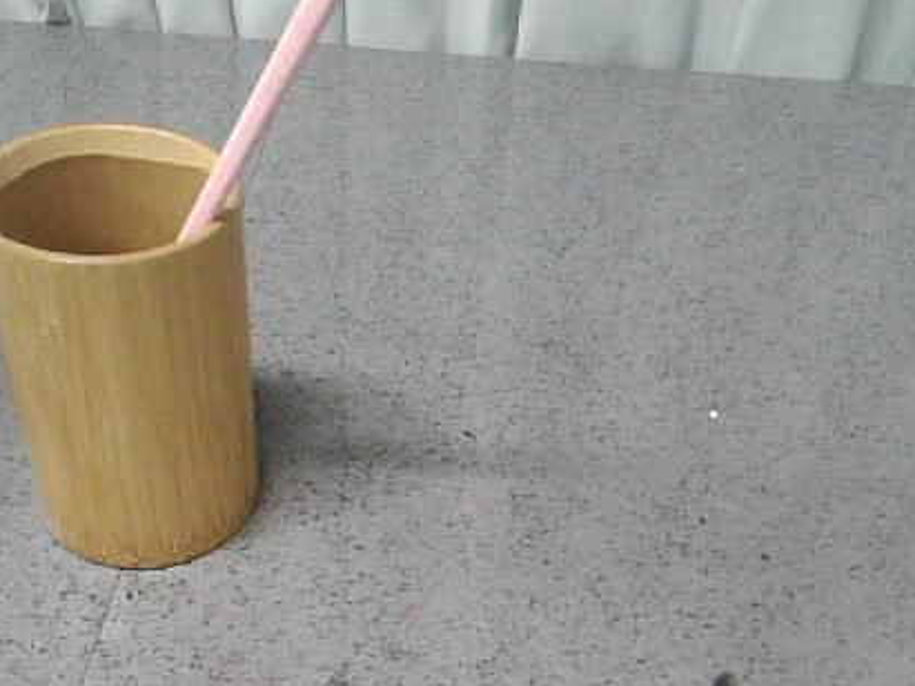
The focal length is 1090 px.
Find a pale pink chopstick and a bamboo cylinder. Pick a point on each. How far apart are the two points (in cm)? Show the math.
Pale pink chopstick: pixel (263, 103), depth ≈ 29.1 cm
Bamboo cylinder: pixel (123, 353), depth ≈ 32.7 cm
Offset in the image plane ≈ 7.7 cm
Depth offset = 32.7 − 29.1 = 3.6 cm
Straight-line distance = √(offset in the image plane² + depth offset²) = √(7.7² + 3.6²) = 8.5 cm
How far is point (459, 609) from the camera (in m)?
0.39
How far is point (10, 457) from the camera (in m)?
0.44
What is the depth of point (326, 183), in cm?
59.2
